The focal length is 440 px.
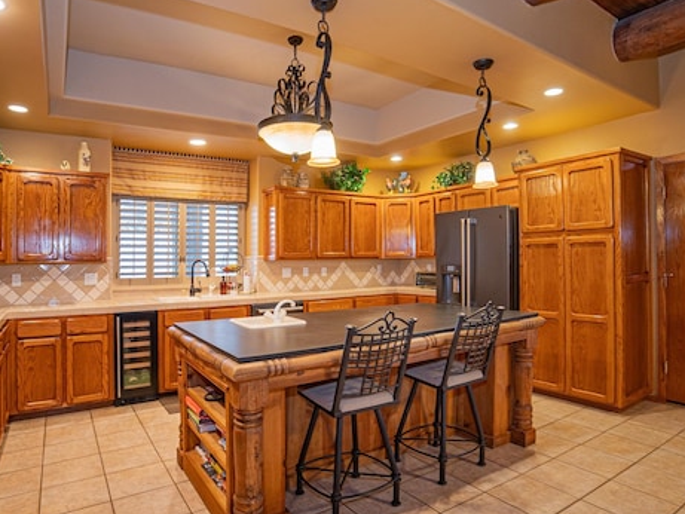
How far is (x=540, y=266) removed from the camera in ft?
14.6

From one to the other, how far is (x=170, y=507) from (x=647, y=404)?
13.8 ft

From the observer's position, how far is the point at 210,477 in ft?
7.65

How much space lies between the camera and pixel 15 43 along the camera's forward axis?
2.45 metres

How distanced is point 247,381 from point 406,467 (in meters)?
1.48

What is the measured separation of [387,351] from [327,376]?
13.0 inches

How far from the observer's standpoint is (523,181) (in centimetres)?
458

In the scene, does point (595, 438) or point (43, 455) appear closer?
point (43, 455)

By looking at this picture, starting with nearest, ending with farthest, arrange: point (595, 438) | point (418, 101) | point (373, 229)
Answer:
1. point (595, 438)
2. point (418, 101)
3. point (373, 229)

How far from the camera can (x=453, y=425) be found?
129 inches

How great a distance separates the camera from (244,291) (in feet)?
16.7

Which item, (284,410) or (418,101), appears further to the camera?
(418,101)

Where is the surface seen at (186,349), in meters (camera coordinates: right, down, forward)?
(-0.93, 0.55, 2.48)

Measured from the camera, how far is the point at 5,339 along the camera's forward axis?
293cm

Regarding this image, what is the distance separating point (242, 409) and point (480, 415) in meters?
2.03

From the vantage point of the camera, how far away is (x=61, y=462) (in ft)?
8.80

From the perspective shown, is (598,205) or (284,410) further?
(598,205)

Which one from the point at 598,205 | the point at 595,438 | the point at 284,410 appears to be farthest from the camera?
the point at 598,205

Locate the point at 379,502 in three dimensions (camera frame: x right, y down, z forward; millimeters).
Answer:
(195, 1348, 2372)

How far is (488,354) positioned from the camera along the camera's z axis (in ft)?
9.25

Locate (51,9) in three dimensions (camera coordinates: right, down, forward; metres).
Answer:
(-1.63, -1.38, 2.35)

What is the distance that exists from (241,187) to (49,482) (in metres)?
3.59

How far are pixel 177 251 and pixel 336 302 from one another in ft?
6.38
